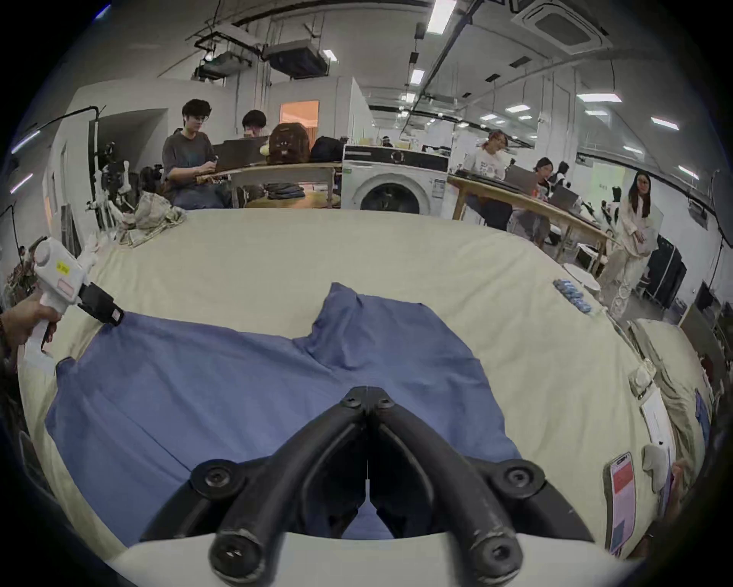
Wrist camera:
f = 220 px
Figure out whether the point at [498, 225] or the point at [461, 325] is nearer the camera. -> point at [461, 325]
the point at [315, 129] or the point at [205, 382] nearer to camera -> point at [205, 382]
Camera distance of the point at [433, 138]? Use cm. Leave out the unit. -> 588.8
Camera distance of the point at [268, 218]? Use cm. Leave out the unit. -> 68.9
